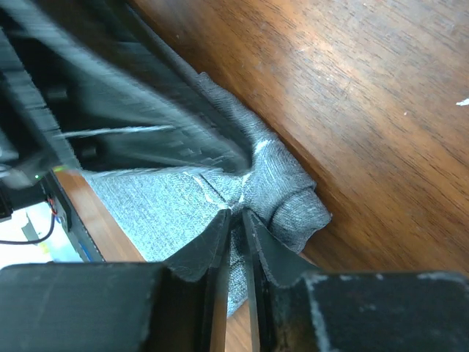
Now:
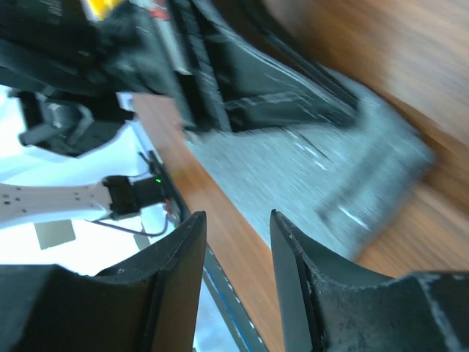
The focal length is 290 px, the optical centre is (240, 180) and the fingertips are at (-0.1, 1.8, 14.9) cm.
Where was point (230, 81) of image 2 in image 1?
[68, 95]
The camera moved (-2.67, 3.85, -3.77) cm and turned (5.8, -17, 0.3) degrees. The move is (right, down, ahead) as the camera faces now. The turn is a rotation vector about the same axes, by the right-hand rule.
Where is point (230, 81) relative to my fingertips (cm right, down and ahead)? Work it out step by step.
In image 1: (68, 95)
Lens distortion: small
Without the rotation = (68, 95) rotated by (-5.8, 17, -0.3) degrees = (172, 135)
Disparity in x = 172 - 230 = -58 px
Pixels from centre = 172 - 240 = -68 px
Depth = (focal length * move right - pixels from centre * move ahead) / disparity = (290 * (-2.67) - (-68) * (-3.77)) / (-58) = (-774.3 - 256.36) / (-58) = -1030.66 / (-58) = 17.8 cm
Right of the camera = (x - centre x) * depth / focal length = (230 - 240) * 17.8 / 290 = -0.6 cm
Down from the camera = (y - centre y) * depth / focal length = (81 - 180) * 17.8 / 290 = -6.1 cm
Offset = (right, down, depth) - fingertips = (-0.6, -6.1, 17.8) - (-0.1, 1.8, 14.9) = (-0.5, -7.9, 2.9) cm
Between the fingers? no
